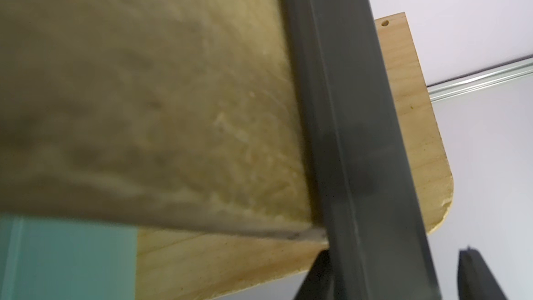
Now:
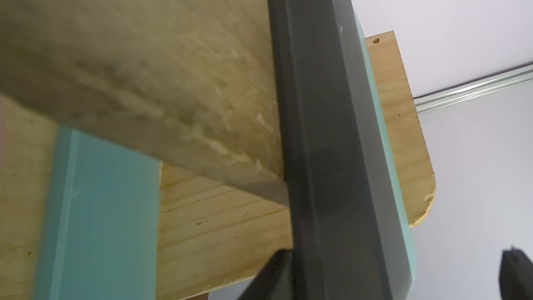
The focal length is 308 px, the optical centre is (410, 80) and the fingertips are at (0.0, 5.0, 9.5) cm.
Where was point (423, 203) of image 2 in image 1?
[439, 208]
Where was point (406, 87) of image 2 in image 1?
[419, 75]
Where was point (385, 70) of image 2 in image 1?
[395, 56]
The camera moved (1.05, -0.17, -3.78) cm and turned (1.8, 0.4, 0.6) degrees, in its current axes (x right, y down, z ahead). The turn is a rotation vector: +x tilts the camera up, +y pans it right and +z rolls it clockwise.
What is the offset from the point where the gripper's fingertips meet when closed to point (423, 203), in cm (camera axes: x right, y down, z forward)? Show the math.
Same point in image 1: (439, 208)
Lens distortion: small
Corrected for the turn = (439, 208) rotated by (-1.8, -0.4, -0.6) degrees = (439, 219)
Disparity in x = 439 - 423 = 16 px
Pixels from centre = 439 - 410 = 29 px
Depth = (focal length * move right - pixels from centre * move ahead) / disparity = (308 * 1.05 - 29 * (-3.78)) / 16 = (323.4 - (-109.62)) / 16 = 433.02 / 16 = 27.1 cm
Right of the camera ~ 1.1 cm
Down from the camera ~ 10.0 cm
From the fingertips = (right, down, depth) - fingertips = (1.1, 10.0, 27.1) - (0.0, 5.0, 9.5) = (1.1, 5.0, 17.6) cm
Would the fingertips close on that exact spot? no
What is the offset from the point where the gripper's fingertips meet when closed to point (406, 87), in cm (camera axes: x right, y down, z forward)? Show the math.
Same point in image 1: (419, 75)
Lens distortion: small
Corrected for the turn = (419, 75) rotated by (-1.8, -0.4, -0.6) degrees = (417, 85)
Disparity in x = 417 - 406 = 11 px
Pixels from centre = 417 - 410 = 7 px
Depth = (focal length * move right - pixels from centre * move ahead) / disparity = (308 * 1.05 - 7 * (-3.78)) / 11 = (323.4 - (-26.46)) / 11 = 349.86 / 11 = 31.8 cm
Right of the camera = (x - centre x) * depth / focal length = (406 - 410) * 31.8 / 308 = -0.4 cm
Down from the camera = (y - centre y) * depth / focal length = (87 - 80) * 31.8 / 308 = 0.7 cm
From the fingertips = (right, down, depth) - fingertips = (-0.4, 0.7, 31.8) - (0.0, 5.0, 9.5) = (-0.4, -4.3, 22.3) cm
Would the fingertips close on that exact spot? no
